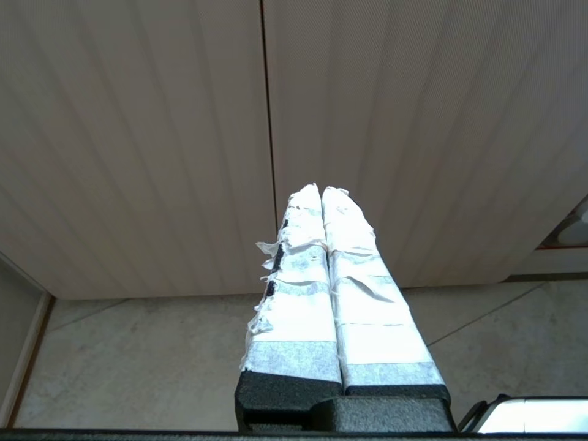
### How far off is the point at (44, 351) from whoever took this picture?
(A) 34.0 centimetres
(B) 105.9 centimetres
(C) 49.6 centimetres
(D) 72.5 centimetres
D

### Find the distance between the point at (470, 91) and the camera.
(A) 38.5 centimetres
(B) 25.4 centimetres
A

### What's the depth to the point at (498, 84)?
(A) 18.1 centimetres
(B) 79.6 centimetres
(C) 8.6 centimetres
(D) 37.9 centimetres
D

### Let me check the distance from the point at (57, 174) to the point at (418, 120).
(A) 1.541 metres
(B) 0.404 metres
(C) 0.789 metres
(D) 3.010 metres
B

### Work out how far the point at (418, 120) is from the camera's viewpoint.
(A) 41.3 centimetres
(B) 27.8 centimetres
A

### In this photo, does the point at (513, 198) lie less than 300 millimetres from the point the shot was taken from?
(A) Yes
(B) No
B

